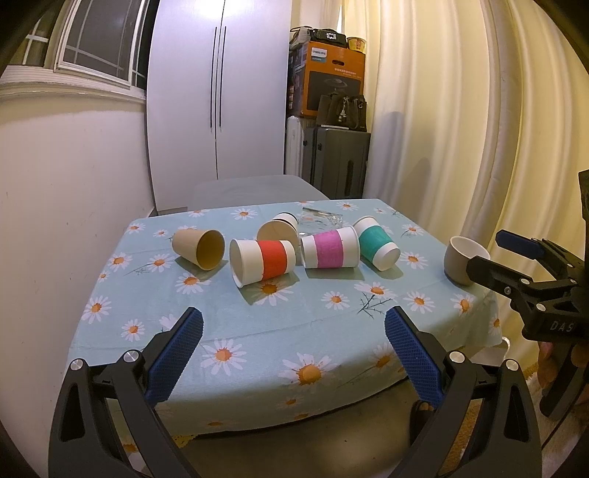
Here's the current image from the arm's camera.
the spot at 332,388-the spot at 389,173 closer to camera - the spot at 332,388
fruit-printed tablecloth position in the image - fruit-printed tablecloth not found
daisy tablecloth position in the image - 228,316
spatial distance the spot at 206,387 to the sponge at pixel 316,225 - not visible
